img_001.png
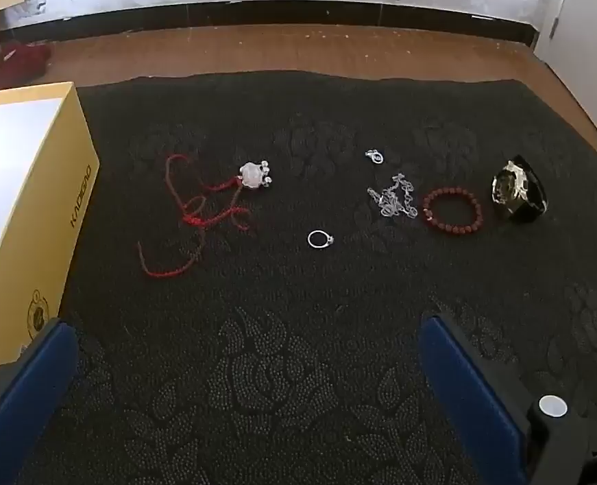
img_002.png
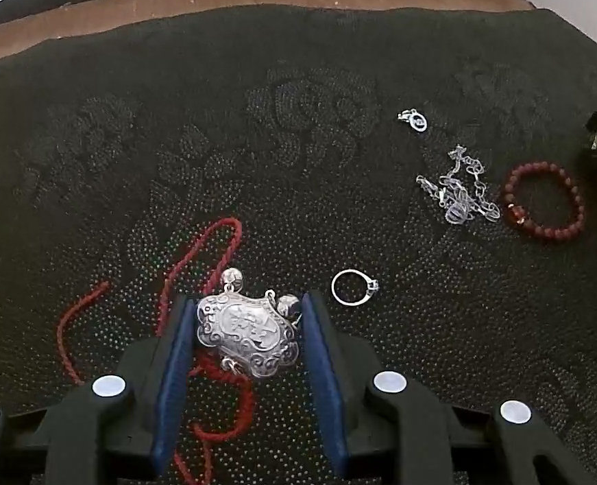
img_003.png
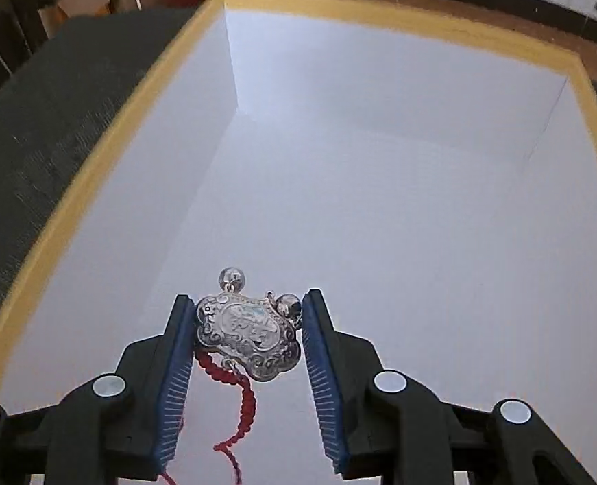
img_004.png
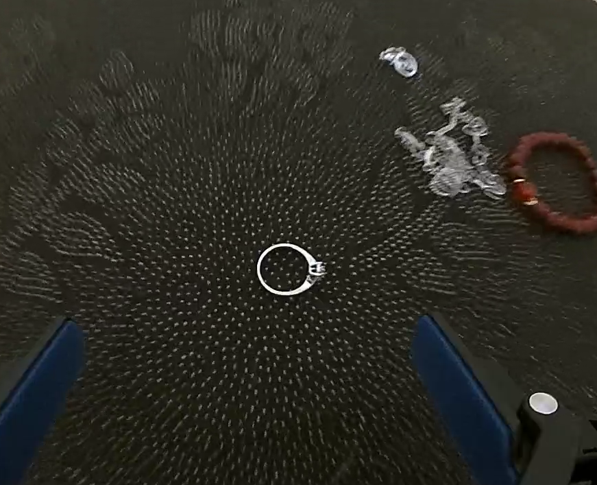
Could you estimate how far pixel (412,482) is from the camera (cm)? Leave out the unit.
11.5
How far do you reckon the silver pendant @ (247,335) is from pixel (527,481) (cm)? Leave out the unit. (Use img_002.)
8.0
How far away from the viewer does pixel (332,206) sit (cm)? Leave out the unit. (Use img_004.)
15.7
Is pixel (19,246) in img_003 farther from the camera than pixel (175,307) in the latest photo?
yes
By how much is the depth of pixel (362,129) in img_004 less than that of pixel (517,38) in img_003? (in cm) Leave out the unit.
3.3
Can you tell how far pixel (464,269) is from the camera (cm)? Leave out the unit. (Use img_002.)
21.0
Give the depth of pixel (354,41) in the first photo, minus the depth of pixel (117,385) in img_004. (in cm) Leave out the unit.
136.6
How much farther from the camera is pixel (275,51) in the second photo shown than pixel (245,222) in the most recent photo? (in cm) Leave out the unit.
14.8
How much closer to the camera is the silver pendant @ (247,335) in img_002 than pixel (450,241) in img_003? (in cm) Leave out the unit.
14.8
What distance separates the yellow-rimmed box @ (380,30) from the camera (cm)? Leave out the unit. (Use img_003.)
23.3
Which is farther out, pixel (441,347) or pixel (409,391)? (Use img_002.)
pixel (441,347)
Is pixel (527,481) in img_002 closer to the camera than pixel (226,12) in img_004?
yes
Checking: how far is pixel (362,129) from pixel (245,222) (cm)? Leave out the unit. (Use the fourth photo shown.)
6.8
